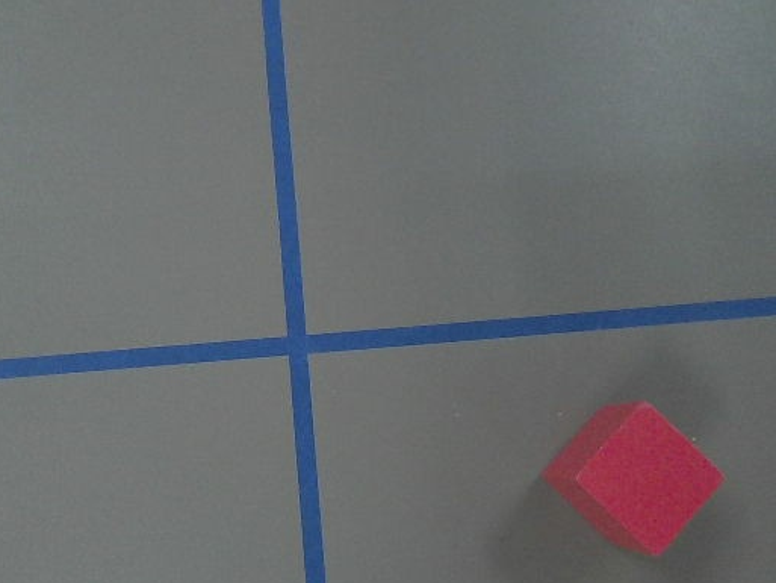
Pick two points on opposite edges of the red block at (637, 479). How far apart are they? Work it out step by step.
Physical size ≈ 6.4 cm
Endpoints: (582, 428), (685, 523)
Size in the image = √((685 - 582)² + (523 - 428)²) = 140 px
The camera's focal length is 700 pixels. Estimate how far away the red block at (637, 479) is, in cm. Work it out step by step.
Depth = focal length · physical size / size in the image = 700 · 6.4 / 140 = 32.0 cm
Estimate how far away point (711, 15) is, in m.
0.39
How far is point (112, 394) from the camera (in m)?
0.37
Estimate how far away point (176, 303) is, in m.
0.37
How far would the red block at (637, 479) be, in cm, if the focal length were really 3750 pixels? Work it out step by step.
Depth = focal length · physical size / size in the image = 3750 · 6.4 / 140 = 171.4 cm
